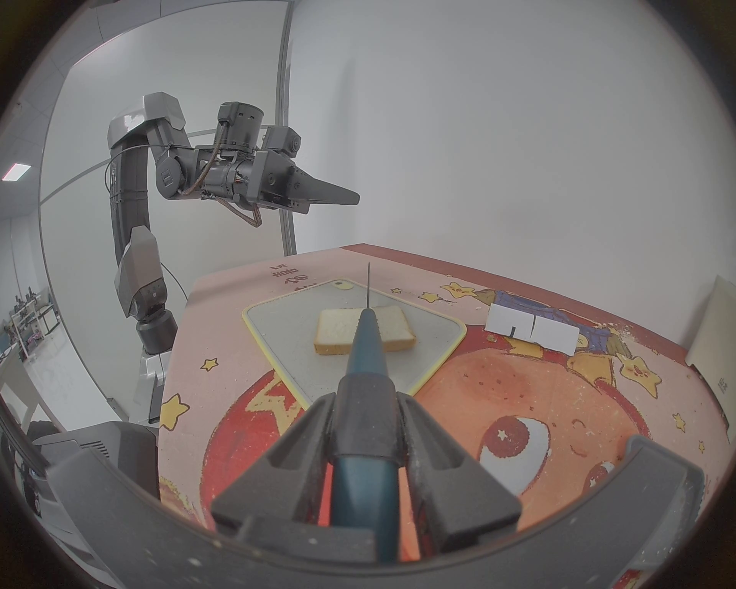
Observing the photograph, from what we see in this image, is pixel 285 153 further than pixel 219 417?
Yes

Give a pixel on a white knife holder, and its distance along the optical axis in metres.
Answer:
[528,328], 0.193 metres

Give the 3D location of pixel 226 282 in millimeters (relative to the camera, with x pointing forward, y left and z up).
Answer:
(406, 328, 28)

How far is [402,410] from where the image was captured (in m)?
0.072

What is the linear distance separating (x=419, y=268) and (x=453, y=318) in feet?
0.777

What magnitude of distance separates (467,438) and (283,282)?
38.9 cm

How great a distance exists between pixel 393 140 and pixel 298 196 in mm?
551

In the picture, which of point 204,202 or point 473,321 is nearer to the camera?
point 473,321

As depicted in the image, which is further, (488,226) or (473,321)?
(488,226)

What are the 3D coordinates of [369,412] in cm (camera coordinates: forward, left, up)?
(6.5, -0.1, -4.2)

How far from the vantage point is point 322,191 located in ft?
0.604

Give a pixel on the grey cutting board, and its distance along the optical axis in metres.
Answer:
(292, 329), 0.231 metres

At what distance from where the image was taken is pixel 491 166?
0.359 meters

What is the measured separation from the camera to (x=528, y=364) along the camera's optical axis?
0.535ft

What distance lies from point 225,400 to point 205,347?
0.101 meters

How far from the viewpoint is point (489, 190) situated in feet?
1.253

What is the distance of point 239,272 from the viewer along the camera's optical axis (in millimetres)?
464

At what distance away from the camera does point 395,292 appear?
0.336 metres

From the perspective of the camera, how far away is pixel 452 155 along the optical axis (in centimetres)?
41.9
